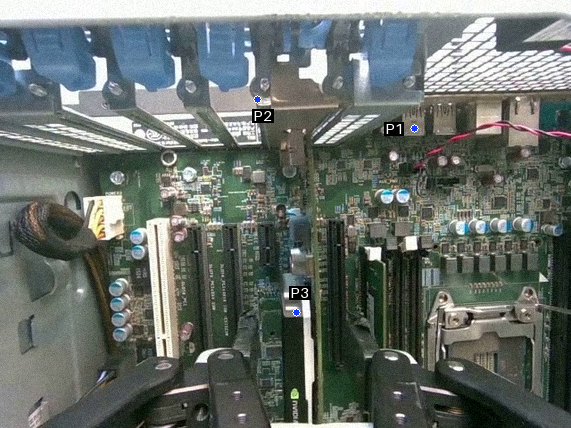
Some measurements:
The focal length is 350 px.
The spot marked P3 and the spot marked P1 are 121 mm apart.
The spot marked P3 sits 144 mm from the camera.
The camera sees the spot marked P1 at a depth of 194 mm.
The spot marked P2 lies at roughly 100 mm from the camera.
